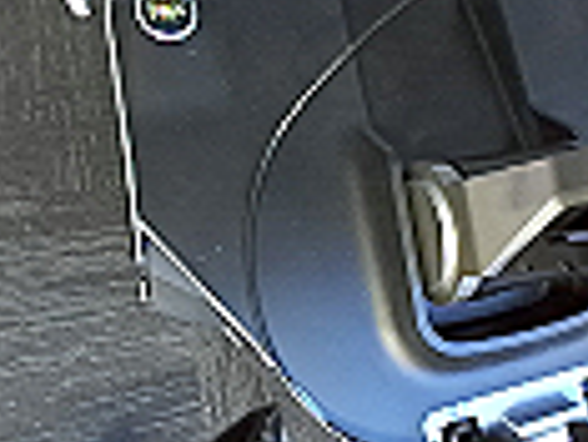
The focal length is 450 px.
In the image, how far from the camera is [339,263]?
40.9 cm

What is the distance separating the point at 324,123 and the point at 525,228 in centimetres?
22.2

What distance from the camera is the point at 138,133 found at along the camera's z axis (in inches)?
16.12

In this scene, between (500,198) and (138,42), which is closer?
(500,198)

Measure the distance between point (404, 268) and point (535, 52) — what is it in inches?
12.36

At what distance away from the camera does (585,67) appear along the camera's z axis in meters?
0.507

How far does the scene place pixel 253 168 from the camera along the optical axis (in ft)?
1.371

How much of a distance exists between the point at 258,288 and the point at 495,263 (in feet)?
0.641

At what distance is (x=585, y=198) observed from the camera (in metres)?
0.243

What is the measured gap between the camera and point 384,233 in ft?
1.359

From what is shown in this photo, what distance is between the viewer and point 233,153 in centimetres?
41.8

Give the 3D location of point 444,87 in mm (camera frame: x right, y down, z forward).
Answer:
(172, -152, 504)

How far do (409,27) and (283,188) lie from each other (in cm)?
26.8

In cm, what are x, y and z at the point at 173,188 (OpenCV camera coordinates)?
(-10.3, -2.8, 40.3)

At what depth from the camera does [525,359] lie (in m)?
0.413

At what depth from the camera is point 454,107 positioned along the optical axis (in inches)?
19.57

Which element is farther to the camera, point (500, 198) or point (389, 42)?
point (389, 42)

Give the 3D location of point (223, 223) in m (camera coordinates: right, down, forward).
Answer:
(-0.060, 0.003, 0.403)

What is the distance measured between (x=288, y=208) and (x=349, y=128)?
4.04 inches

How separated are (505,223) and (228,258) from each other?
0.742 feet

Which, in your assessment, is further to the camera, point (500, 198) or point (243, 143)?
point (243, 143)
